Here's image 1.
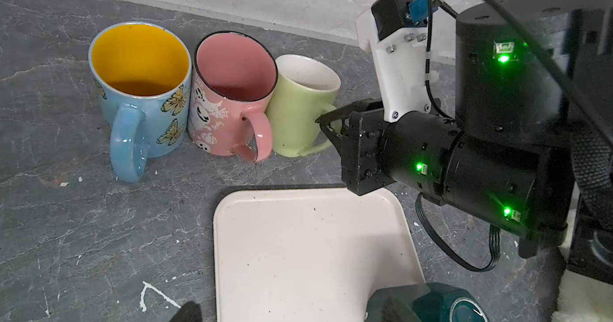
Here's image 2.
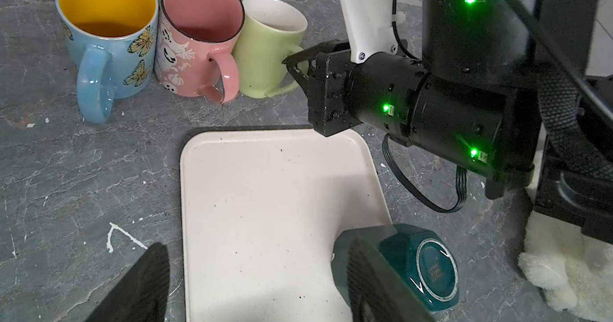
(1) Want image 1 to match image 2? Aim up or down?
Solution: down
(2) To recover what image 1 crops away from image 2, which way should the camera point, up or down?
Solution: down
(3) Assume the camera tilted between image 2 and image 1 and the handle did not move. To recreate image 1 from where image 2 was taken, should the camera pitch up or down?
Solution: up
